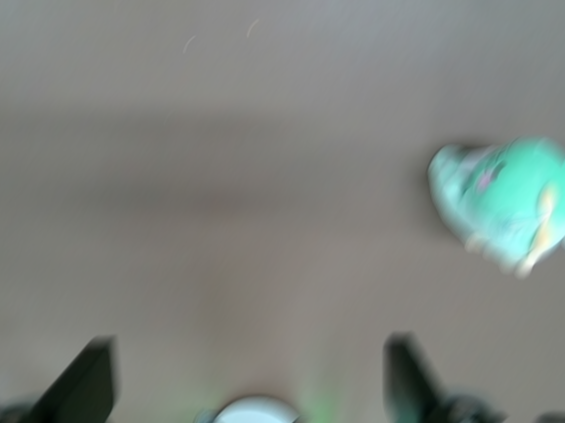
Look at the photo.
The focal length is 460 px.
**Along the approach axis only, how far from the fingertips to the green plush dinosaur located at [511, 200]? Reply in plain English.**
That'd be 282 mm.

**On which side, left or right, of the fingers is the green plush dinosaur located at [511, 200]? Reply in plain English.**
Should be right.

